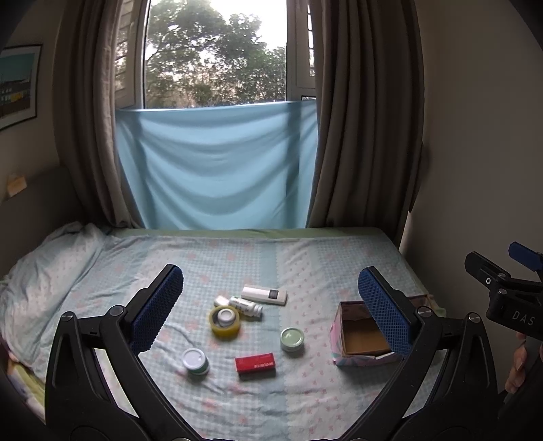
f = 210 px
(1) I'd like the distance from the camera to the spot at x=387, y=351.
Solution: 14.9 inches.
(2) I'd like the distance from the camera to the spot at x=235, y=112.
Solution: 40.0 inches.
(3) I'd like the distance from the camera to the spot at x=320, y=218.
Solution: 42.9 inches.
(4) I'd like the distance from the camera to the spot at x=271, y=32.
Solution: 33.2 inches.
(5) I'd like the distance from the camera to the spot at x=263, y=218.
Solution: 50.8 inches.
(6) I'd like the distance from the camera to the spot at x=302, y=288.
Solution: 28.3 inches.
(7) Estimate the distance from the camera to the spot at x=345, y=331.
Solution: 21.1 inches.
